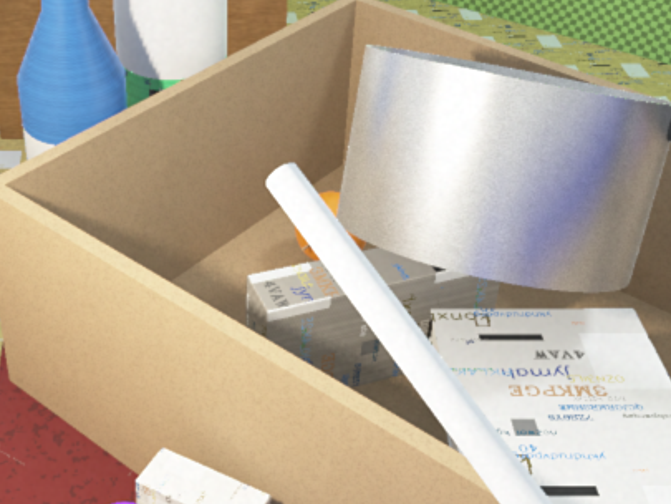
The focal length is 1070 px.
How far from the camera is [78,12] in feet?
2.295

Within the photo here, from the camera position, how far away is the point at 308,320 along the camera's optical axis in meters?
0.714

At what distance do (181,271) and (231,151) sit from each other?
0.105 metres

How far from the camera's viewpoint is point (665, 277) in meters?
0.851

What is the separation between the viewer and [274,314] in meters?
0.697

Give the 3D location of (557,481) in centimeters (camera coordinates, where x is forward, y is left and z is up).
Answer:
(58.8, -11.9, -12.3)

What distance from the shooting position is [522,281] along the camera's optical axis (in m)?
0.625

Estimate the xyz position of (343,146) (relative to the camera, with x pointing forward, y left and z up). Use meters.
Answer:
(0.994, -0.007, 0.098)

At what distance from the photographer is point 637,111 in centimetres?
61.6

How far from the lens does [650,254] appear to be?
2.787 feet

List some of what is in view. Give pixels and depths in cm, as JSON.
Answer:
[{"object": "pot", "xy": [539, 164], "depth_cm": 60.7}, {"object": "book", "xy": [592, 421], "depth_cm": 63.4}]

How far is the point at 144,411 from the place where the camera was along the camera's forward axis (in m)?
0.655
